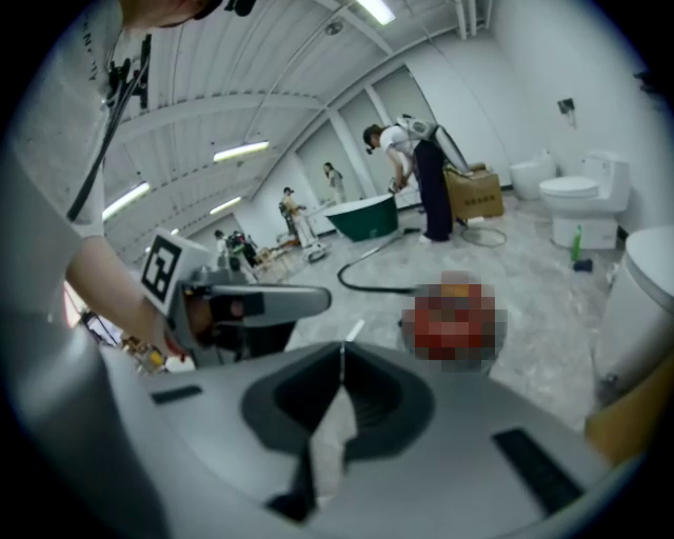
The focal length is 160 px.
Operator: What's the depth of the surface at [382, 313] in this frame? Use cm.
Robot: Depth: 106.2 centimetres.
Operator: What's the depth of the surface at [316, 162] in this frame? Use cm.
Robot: Depth: 380.9 centimetres.
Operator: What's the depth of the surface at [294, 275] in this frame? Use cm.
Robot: Depth: 271.9 centimetres.
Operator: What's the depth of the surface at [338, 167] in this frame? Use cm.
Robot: Depth: 356.0 centimetres.
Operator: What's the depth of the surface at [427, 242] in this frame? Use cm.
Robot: Depth: 159.2 centimetres.
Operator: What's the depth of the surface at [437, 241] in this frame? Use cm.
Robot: Depth: 151.6 centimetres.
